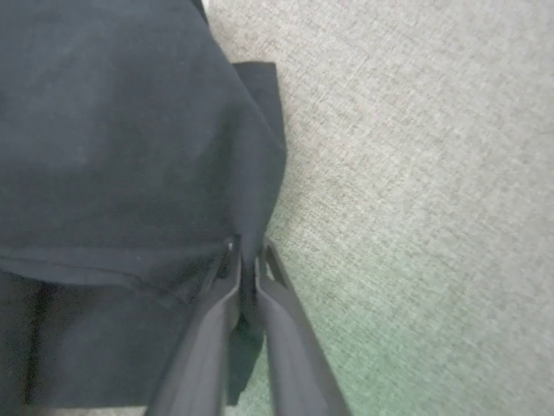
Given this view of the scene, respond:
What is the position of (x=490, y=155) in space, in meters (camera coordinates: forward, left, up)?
(0.121, -0.085, 0.021)

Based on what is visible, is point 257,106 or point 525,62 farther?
point 525,62

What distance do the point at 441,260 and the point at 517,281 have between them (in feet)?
0.100

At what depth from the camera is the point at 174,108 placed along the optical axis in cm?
9.9

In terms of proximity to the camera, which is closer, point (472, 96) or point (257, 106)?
point (257, 106)

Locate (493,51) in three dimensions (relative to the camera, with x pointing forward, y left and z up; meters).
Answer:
(0.133, -0.097, 0.070)

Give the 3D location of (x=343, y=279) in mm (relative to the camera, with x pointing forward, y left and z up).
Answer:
(106, -24, -26)

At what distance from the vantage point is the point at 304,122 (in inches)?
4.54

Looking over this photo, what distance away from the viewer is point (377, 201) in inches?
4.41

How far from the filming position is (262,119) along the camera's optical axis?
10.3cm

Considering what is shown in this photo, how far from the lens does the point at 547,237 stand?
0.117m

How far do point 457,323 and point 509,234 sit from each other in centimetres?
4.0

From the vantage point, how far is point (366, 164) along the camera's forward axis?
4.50 inches

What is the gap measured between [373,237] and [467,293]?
0.130 ft

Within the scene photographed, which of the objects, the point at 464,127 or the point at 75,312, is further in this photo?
the point at 464,127

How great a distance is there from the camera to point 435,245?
0.111m

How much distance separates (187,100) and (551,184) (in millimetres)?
147

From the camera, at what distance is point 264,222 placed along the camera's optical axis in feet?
0.321

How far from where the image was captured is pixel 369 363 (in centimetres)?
10.2

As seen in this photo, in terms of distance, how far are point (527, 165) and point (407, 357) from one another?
9.1 cm

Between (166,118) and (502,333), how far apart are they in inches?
5.68
